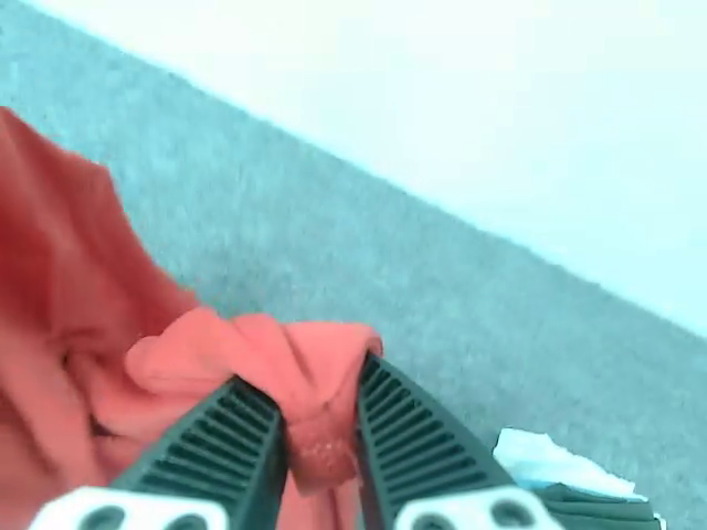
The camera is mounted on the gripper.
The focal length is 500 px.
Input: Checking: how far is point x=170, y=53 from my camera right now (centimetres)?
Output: The camera is 55.5 centimeters from point x=170, y=53.
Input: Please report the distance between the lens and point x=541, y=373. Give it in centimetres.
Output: It's 45.6 centimeters away.
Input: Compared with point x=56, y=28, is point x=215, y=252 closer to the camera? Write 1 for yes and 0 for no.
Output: 1
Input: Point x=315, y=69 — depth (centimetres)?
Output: Close to 50.6 centimeters.
